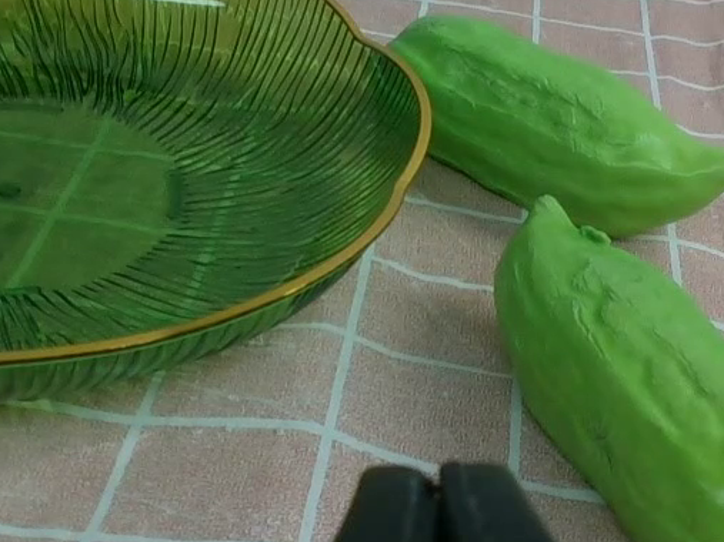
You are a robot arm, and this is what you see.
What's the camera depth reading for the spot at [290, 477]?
12.5 inches

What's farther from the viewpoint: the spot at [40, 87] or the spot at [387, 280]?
the spot at [40, 87]

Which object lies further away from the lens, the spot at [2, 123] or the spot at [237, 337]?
the spot at [2, 123]

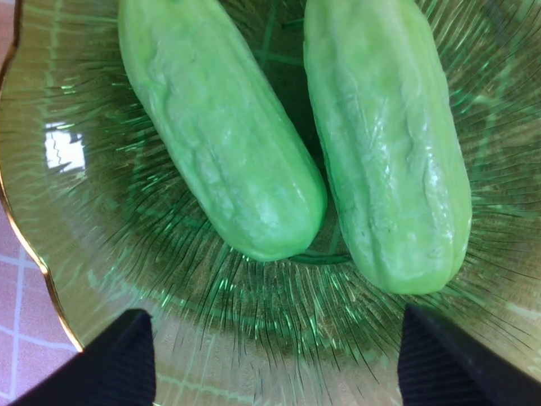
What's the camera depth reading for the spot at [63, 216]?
8.7 inches

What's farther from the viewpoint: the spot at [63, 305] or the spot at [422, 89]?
the spot at [63, 305]

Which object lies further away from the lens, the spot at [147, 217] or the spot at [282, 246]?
the spot at [147, 217]

